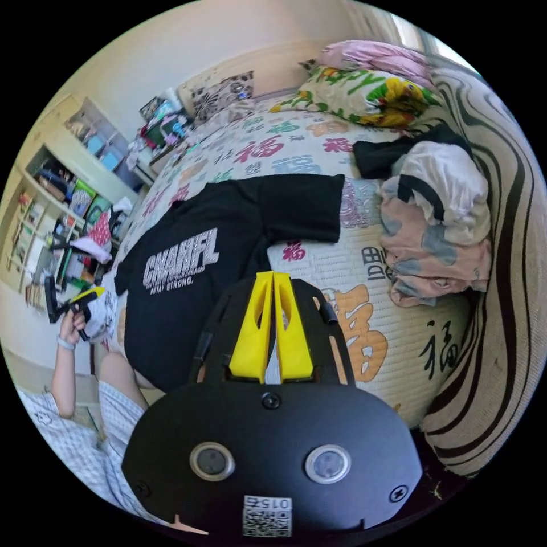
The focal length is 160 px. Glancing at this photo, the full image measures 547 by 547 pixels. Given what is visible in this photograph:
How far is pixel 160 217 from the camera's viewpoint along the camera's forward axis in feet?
1.852

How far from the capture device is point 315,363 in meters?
0.061

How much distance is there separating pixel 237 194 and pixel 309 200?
21.3 centimetres

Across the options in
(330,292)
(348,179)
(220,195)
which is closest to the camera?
(330,292)

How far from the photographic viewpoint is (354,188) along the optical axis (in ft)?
1.115

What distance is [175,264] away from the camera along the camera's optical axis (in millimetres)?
420

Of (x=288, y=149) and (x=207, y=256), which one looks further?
(x=288, y=149)

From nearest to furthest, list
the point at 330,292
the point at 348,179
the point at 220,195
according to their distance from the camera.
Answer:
1. the point at 330,292
2. the point at 348,179
3. the point at 220,195

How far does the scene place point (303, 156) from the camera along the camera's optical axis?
0.430 m

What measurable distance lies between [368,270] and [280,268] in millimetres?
173

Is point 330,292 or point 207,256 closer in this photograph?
point 330,292

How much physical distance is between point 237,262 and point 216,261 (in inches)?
2.37

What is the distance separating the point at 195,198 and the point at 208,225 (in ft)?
0.551

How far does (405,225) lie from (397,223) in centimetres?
2.0

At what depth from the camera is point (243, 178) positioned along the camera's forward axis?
466 millimetres

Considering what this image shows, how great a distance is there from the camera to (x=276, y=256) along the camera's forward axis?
0.334 m

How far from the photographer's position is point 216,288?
0.345 meters

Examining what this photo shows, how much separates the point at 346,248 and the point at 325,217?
0.266ft

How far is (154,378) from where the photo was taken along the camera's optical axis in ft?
1.137

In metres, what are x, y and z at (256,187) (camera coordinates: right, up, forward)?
(-0.053, 0.258, 0.411)

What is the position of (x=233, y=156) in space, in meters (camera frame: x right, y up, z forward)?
(-0.179, 0.526, 0.560)

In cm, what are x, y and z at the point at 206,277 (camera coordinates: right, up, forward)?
(-16.5, 0.4, 36.4)
